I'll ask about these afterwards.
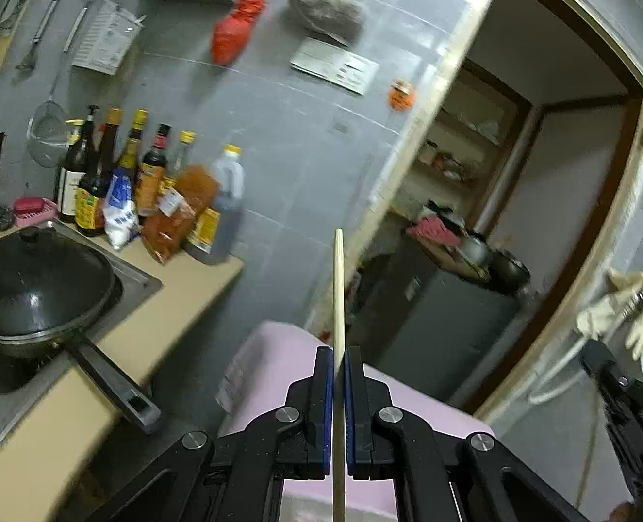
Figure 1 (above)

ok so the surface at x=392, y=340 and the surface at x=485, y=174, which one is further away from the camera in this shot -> the surface at x=485, y=174
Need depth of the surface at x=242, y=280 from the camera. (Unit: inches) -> roughly 28.9 in
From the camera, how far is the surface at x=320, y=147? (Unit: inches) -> roughly 24.3 in
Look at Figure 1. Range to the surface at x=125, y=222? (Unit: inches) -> roughly 20.4 in
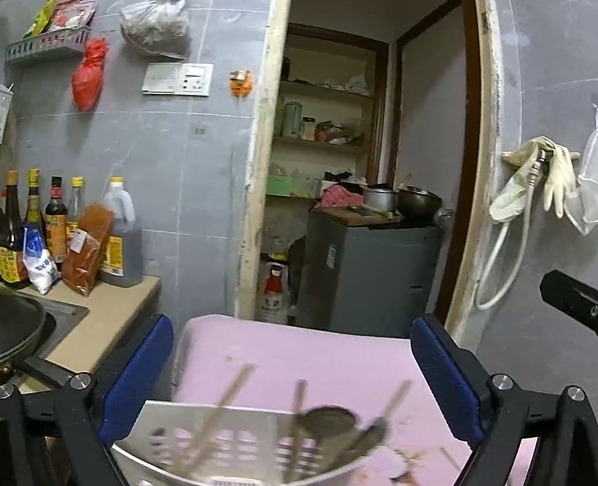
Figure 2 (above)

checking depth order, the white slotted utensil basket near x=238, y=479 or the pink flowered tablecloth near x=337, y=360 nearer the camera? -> the white slotted utensil basket
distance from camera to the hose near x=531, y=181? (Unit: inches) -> roughly 26.2 in
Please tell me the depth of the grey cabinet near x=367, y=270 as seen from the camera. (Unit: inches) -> roughly 48.0 in
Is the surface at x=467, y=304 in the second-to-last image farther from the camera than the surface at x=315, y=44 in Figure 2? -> no
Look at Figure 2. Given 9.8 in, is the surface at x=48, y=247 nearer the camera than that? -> no
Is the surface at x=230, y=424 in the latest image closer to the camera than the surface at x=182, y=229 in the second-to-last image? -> yes
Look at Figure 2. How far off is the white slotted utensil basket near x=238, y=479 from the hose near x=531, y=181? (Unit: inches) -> roughly 36.6 in
